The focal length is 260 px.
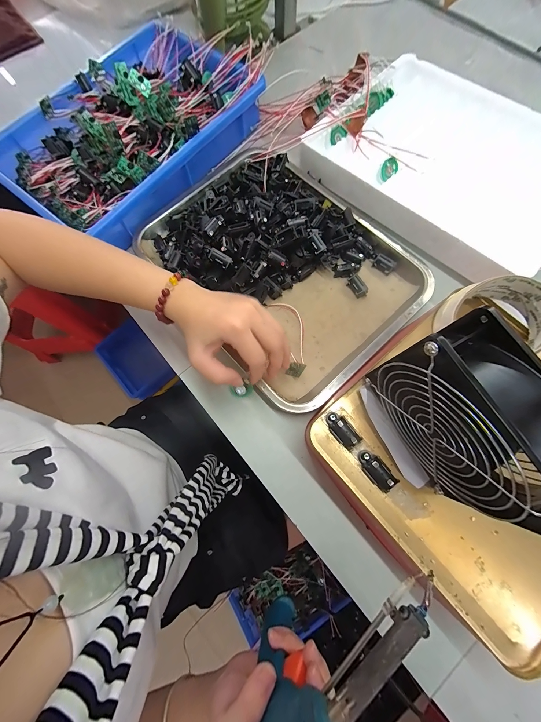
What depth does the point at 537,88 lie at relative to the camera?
1.435ft

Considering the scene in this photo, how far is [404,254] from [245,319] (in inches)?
9.78

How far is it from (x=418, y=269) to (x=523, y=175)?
0.670ft

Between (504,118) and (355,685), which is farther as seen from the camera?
(504,118)

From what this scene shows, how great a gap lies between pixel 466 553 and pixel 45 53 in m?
1.20

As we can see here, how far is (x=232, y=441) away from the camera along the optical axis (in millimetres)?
315

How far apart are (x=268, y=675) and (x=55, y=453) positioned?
0.778 feet

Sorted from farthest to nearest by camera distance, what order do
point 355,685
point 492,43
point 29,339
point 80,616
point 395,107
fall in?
1. point 29,339
2. point 492,43
3. point 395,107
4. point 80,616
5. point 355,685

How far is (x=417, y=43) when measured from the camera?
1.548ft

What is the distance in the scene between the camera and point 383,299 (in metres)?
0.34

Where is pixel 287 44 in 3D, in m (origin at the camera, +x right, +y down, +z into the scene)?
(0.032, -0.599, 0.491)

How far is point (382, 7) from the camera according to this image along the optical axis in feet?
1.67

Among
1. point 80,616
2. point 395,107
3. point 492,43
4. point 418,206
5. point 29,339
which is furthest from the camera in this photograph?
point 29,339

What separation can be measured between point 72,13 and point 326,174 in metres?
0.68

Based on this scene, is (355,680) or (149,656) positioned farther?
(149,656)

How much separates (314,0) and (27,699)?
1.04 meters

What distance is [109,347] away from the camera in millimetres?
887

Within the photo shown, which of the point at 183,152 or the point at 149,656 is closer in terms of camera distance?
the point at 149,656

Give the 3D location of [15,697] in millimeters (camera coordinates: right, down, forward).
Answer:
(-149, 197, 152)

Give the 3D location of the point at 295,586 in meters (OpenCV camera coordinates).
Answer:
(0.067, 0.603, 0.693)

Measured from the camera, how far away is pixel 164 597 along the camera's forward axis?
0.32m

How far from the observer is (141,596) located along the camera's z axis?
0.695ft

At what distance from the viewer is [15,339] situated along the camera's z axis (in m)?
0.96
